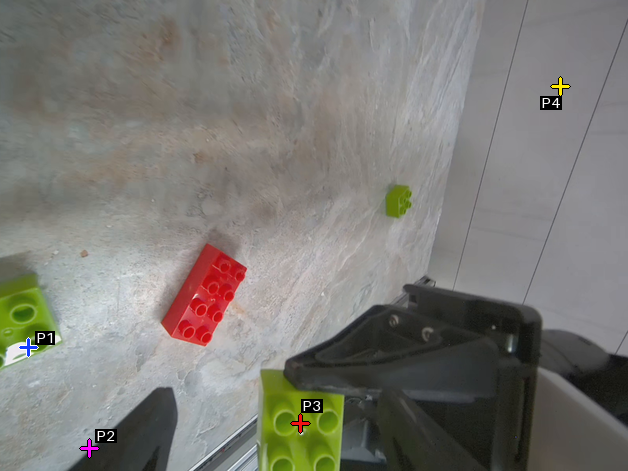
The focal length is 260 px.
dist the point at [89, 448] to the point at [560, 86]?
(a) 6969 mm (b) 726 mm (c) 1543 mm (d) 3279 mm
b
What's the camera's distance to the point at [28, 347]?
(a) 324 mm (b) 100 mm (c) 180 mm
b
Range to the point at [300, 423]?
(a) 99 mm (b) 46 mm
a
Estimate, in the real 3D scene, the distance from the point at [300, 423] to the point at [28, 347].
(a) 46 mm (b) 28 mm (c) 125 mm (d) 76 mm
c
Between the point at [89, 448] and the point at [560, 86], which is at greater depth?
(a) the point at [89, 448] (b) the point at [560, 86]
b
